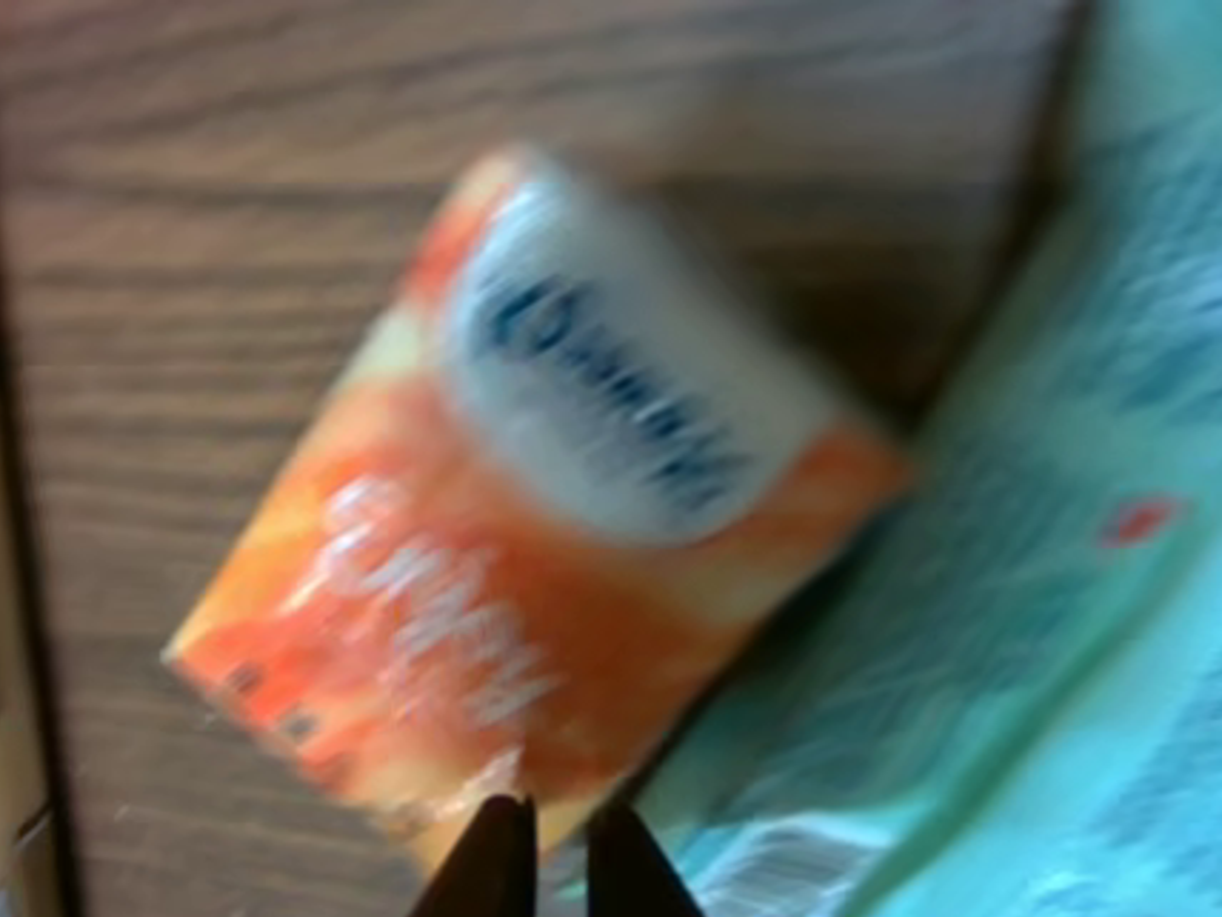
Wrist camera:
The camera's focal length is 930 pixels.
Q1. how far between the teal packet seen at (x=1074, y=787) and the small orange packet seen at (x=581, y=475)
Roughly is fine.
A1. Roughly 0.06 metres

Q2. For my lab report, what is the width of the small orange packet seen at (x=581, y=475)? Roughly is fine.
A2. Roughly 0.05 metres

